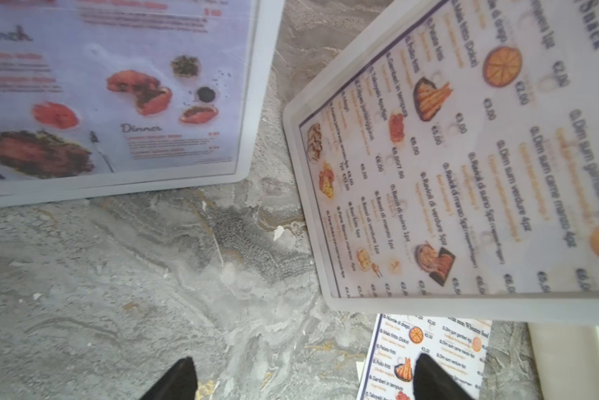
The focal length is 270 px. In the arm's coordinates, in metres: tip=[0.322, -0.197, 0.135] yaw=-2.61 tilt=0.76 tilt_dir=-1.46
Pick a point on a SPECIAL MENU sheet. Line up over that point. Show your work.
SPECIAL MENU sheet: at (86, 65)
Spot straight below the gripper: (245, 318)
Offset right in the picture ≈ -0.084 m
Offset up in the picture ≈ 0.107 m
Picture right, in the arm's axes = (cos(yaw), sin(yaw)) = (cos(-2.61), sin(-2.61)) = (-0.862, -0.507)
Picture up, in the arm's axes = (-sin(yaw), cos(yaw)) = (0.507, -0.862)
Move = offset right × picture right + offset up × picture up = -0.084 × (-0.862, -0.507) + 0.107 × (0.507, -0.862) = (0.127, -0.050) m
New position = tip + move = (0.322, -0.197) + (0.127, -0.050) = (0.449, -0.247) m
Length of the move = √(0.127² + (-0.050)²) = 0.136 m
Lined up before the move (within 0.02 m)? 0.136 ≥ 0.02, so no
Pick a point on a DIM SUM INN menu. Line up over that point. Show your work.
DIM SUM INN menu: at (497, 164)
Spot straight below the gripper: (245, 318)
Offset right in the picture ≈ 0.085 m
Offset up in the picture ≈ 0.074 m
Picture right, in the arm's axes = (cos(yaw), sin(yaw)) = (cos(-2.61), sin(-2.61)) = (-0.862, -0.507)
Picture up, in the arm's axes = (-sin(yaw), cos(yaw)) = (0.507, -0.862)
Move = offset right × picture right + offset up × picture up = 0.085 × (-0.862, -0.507) + 0.074 × (0.507, -0.862) = (-0.036, -0.107) m
New position = tip + move = (0.322, -0.197) + (-0.036, -0.107) = (0.286, -0.304) m
Length of the move = √((-0.036)² + (-0.107)²) = 0.113 m
Lined up before the move (within 0.02 m)? 0.113 ≥ 0.02, so no
